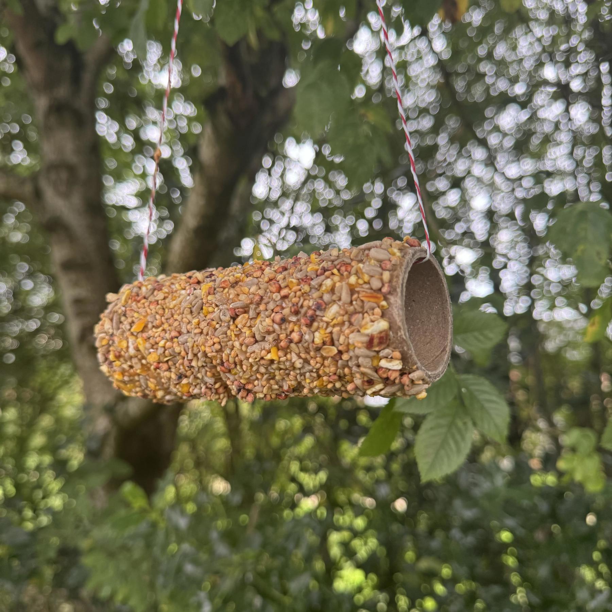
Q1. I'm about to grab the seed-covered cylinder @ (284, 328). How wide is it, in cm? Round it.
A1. Around 4 cm across.

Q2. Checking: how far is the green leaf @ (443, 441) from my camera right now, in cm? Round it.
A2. Around 30 cm.

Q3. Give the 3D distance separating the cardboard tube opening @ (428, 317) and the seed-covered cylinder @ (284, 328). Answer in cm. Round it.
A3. About 5 cm.

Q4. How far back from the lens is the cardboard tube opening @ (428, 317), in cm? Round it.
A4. About 26 cm.

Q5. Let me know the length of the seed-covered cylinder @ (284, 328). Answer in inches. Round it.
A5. Approximately 5 in.

